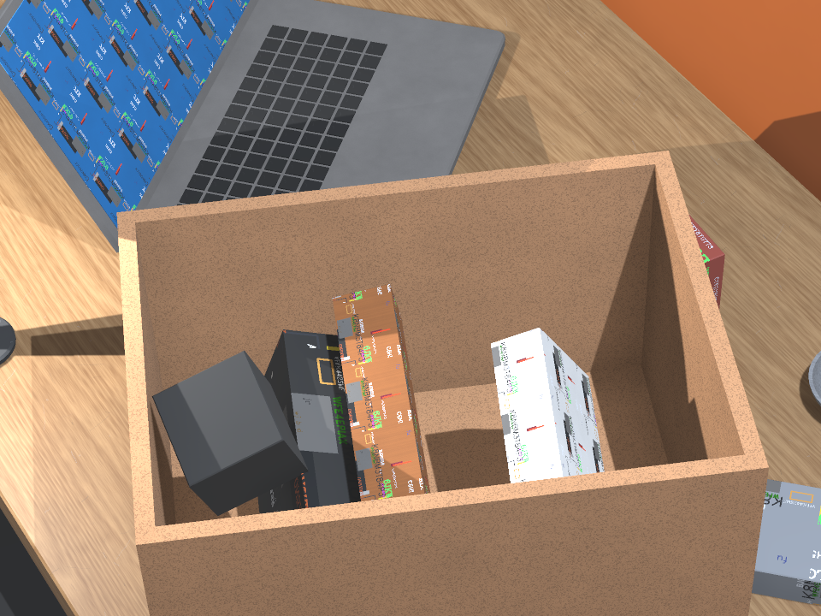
Input: Give the 3D distance separating the laptop located at <238, 97> and the box located at <380, 395>.
Output: Approximately 1.7 ft.
Input: What's the spatial distance between pixel <785, 547> and pixel <603, 11>?
Output: Approximately 2.2 ft.
Input: What distance is the box located at <380, 395> from the camera at?
Output: Approximately 5.0 ft.
Input: How far away from the viewer does pixel <603, 11> sit?
Output: Approximately 6.8 ft.
Input: Measure the straight-line distance from pixel <655, 336> to pixel <316, 539>.
Output: Approximately 1.3 ft.
Input: Is it pixel <655, 336> or the laptop located at <238, 97> that's closer to the camera?
Output: Pixel <655, 336>.
